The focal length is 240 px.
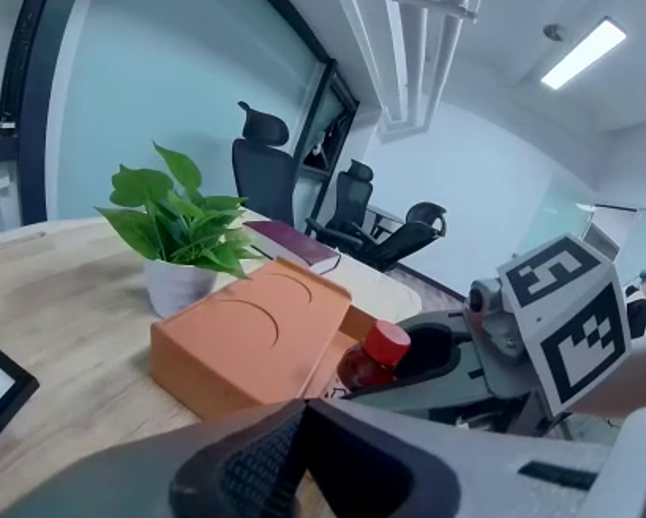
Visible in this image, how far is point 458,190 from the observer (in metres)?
3.199

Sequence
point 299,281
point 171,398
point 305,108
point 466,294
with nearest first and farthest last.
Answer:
point 171,398, point 299,281, point 305,108, point 466,294

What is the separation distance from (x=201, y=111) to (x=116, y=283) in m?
1.025

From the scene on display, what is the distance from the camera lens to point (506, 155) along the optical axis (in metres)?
2.914

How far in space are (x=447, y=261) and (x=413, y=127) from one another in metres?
2.025

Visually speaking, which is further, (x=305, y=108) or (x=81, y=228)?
(x=305, y=108)

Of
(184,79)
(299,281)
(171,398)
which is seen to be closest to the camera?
(171,398)

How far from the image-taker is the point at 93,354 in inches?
6.99

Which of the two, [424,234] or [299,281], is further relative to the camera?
[424,234]

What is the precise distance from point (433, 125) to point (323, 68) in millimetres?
2193

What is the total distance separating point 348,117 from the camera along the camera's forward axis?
2.520 meters

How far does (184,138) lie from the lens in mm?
936

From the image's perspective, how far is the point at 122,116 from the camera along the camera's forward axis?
63.1 cm

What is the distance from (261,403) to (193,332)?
8.8 centimetres

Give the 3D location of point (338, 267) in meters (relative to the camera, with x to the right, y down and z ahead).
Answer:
(0.045, 0.024, 0.673)

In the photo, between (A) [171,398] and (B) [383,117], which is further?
(B) [383,117]

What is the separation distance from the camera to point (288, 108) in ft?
5.160

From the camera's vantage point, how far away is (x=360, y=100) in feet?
7.824

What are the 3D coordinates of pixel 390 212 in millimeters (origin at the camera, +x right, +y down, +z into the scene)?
(1010, -700, 3515)

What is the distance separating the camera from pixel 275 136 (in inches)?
43.06

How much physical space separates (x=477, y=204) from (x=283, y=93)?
9.941 feet

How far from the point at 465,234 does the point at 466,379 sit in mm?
3781

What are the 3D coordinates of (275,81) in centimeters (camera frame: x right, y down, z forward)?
(-27.1, -111.9, 131.0)
